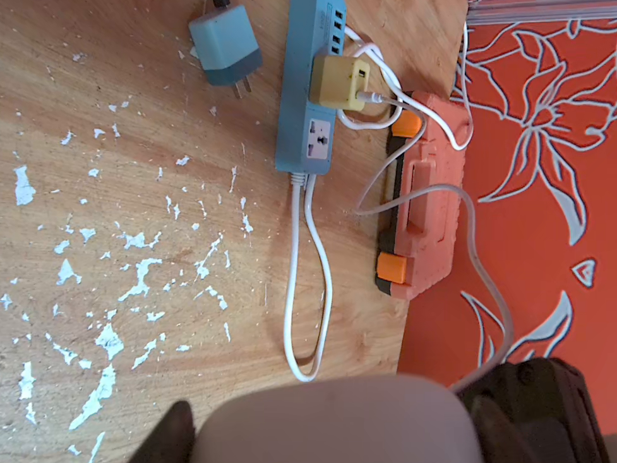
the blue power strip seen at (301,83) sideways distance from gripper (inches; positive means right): -1
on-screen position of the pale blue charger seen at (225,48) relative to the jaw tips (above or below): above
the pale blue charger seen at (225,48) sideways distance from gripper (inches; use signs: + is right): -3
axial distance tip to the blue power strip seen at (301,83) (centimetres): 32
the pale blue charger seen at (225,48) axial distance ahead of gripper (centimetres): 25
